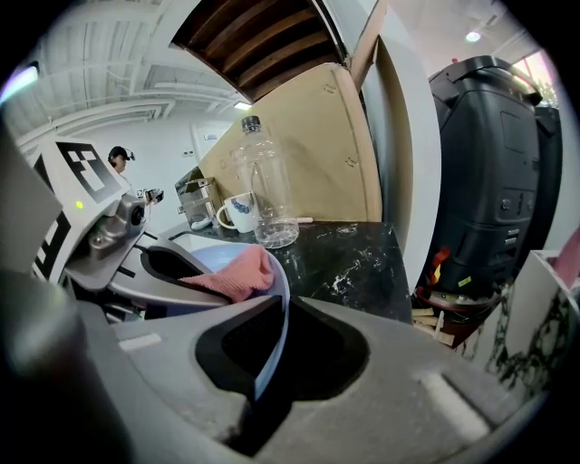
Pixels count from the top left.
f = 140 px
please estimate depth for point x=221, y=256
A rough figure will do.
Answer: The camera is 21 centimetres from point x=221, y=256.
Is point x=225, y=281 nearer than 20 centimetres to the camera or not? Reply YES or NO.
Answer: YES
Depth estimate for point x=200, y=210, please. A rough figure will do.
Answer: Depth: 51 centimetres.
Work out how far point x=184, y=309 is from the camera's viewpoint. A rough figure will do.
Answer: Approximately 8 centimetres.
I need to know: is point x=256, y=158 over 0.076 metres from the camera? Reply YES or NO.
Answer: YES
